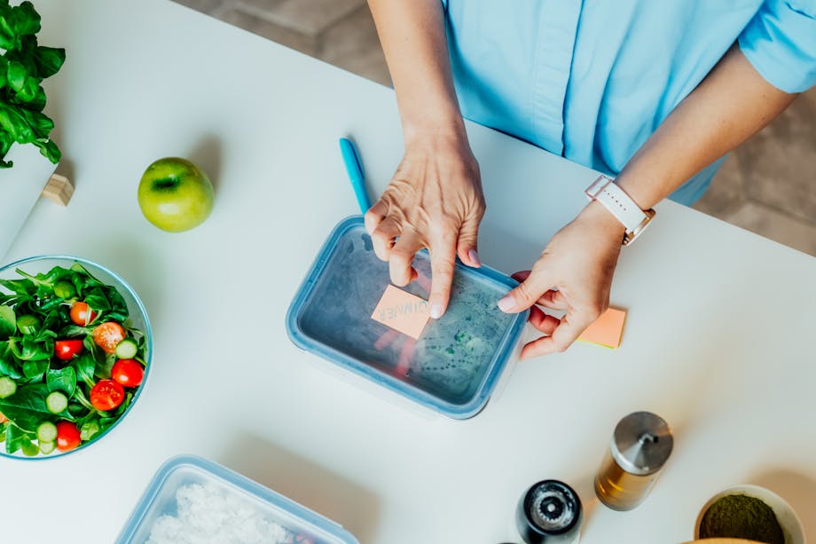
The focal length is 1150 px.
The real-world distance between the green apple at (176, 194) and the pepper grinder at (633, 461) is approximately 18.9 inches.
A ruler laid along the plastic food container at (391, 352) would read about 7.6 inches.
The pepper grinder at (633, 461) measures 1.8 inches across.
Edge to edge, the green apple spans 2.8 inches.
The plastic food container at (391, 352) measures 4.9 inches across.
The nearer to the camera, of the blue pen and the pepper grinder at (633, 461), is the pepper grinder.
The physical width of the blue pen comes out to 0.5 inches.
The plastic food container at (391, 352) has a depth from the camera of 39.8 inches.
